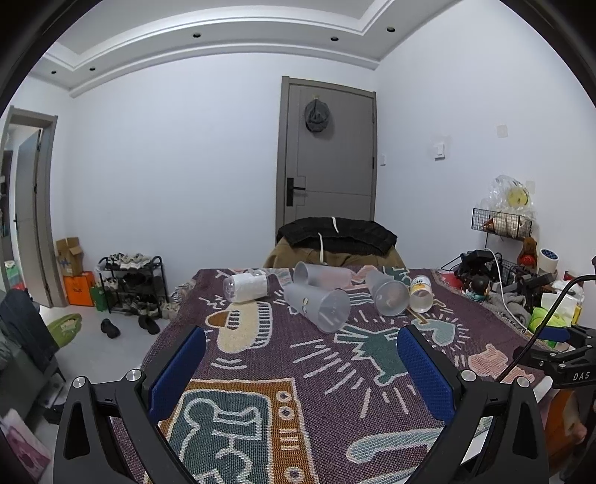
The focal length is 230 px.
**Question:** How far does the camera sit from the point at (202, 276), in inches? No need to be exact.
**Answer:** about 24 in

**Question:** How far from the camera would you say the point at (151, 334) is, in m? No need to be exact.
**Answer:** about 1.44 m

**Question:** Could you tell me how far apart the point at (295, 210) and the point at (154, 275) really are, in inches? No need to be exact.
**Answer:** about 53 in

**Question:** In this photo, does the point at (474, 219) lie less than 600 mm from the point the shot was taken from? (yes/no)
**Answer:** no

